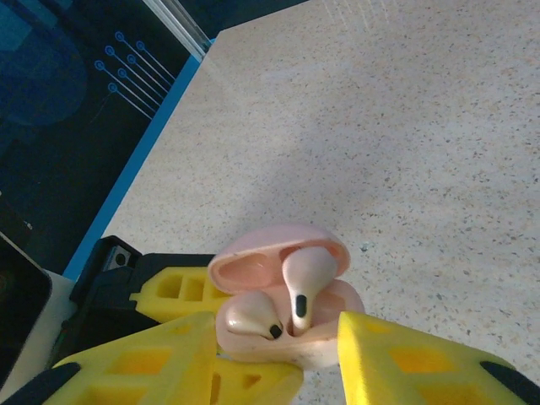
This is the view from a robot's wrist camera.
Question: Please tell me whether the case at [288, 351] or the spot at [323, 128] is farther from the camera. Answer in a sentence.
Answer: Comparing the case at [288, 351] with the spot at [323, 128], the object at greater depth is the spot at [323, 128].

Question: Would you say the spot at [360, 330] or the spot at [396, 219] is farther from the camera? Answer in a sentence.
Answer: Comparing how far the spot at [360, 330] and the spot at [396, 219] are from the camera, the farther is the spot at [396, 219].

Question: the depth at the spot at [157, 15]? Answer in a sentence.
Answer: The spot at [157, 15] lies at roughly 69 cm from the camera.

